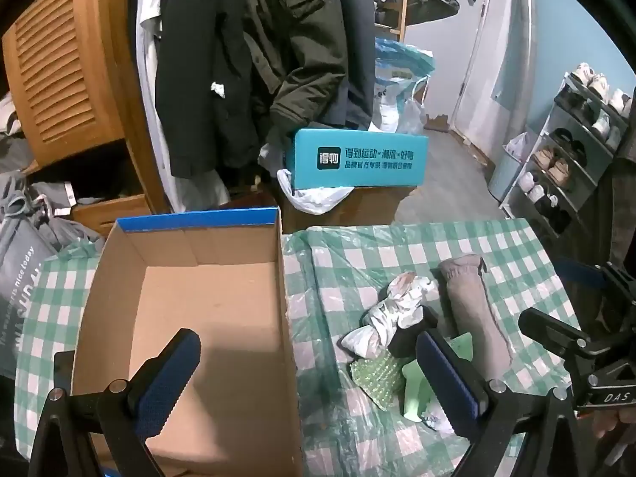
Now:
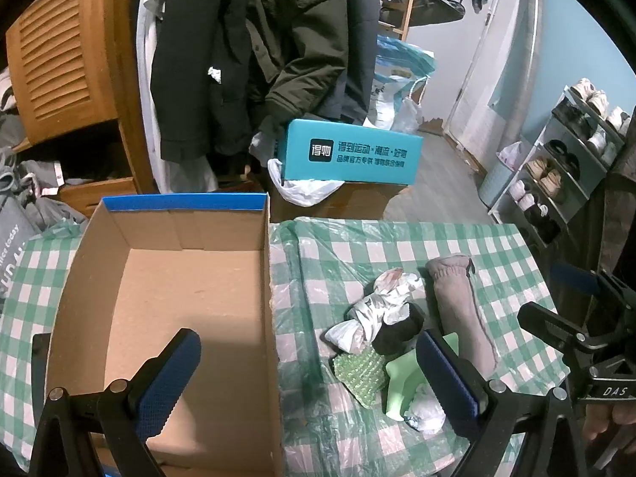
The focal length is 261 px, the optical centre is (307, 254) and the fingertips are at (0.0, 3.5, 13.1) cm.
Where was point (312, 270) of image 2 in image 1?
[326, 278]
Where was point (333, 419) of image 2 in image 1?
[351, 422]
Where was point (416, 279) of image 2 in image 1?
[427, 282]
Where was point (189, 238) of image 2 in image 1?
[204, 254]
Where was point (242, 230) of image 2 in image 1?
[255, 244]
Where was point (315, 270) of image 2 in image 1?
[329, 278]
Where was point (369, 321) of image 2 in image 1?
[384, 326]
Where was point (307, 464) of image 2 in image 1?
[328, 466]
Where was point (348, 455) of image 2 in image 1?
[367, 456]
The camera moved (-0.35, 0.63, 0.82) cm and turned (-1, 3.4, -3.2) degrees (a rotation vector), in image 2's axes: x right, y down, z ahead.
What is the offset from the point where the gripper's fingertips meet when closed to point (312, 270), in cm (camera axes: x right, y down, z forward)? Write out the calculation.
In image 1: (326, 278)
Lens distortion: small
Without the rotation = (326, 278) rotated by (1, -3.4, 3.2) degrees = (309, 274)
Parallax in y = 274 − 270 = 4 px, too small to triangulate
Depth ≈ 35.4 cm
Right of the camera = (x − centre x) × depth ÷ focal length = (312 − 307) × 35.4 ÷ 261 = 0.7 cm
Down from the camera = (y − centre y) × depth ÷ focal length = (270 − 254) × 35.4 ÷ 261 = 2.2 cm
From the fingertips = (right, down, depth) − fingertips = (0.7, 2.2, 35.4) − (0.0, 3.5, 13.1) = (0.7, -1.3, 22.3) cm
Is that point where the fingertips would close? no
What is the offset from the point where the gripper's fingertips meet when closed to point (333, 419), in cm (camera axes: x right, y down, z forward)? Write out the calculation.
In image 1: (351, 422)
Lens distortion: too large to triangulate
Depth ≈ 24.4 cm
Right of the camera ≈ 2.9 cm
Down from the camera ≈ 18.0 cm
From the fingertips = (right, down, depth) − fingertips = (2.9, 18.0, 24.4) − (0.0, 3.5, 13.1) = (2.9, 14.5, 11.3) cm
Is that point where the fingertips would close? no
